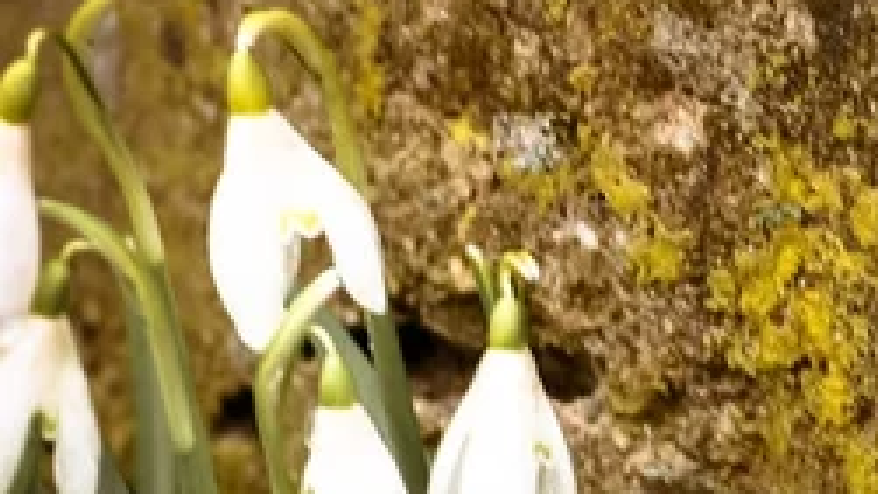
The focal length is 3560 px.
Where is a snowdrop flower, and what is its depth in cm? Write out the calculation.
Position in the image: (281, 211)
Edge pixels: (239, 50), (271, 338)
Size in pixels = sqrt((271 - 239)**2 + (338 - 50)**2) = 290 px
Actual size ~ 2.5 cm
Depth = focal length * actual size / size in pixels = 3560 * 2.5 / 290 = 30.7 cm
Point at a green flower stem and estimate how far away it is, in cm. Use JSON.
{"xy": [386, 359], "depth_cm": 33.8}
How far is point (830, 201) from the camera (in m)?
0.340
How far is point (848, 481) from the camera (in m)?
0.345
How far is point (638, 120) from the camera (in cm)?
35.3
